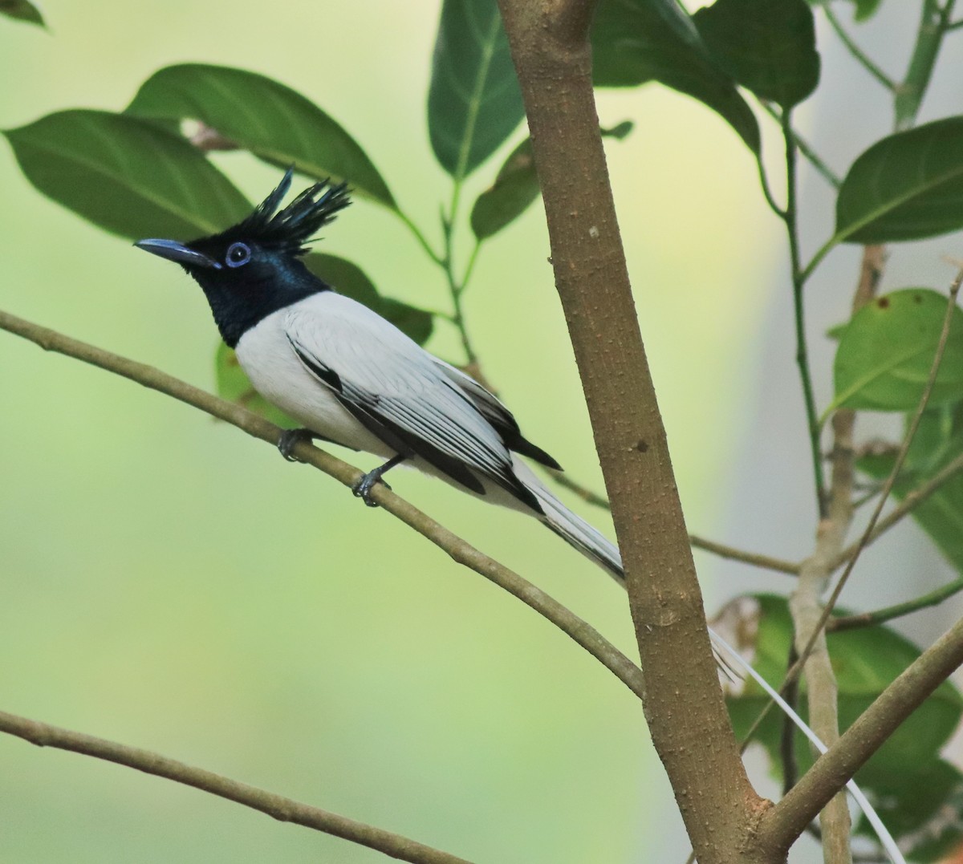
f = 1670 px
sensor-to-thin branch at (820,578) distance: 52.9 cm.
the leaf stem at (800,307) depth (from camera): 50.3 cm.
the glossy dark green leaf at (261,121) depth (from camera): 53.3 cm.
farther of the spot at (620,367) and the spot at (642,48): The spot at (642,48).
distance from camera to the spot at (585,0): 37.5 cm.
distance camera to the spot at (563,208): 37.7 cm.
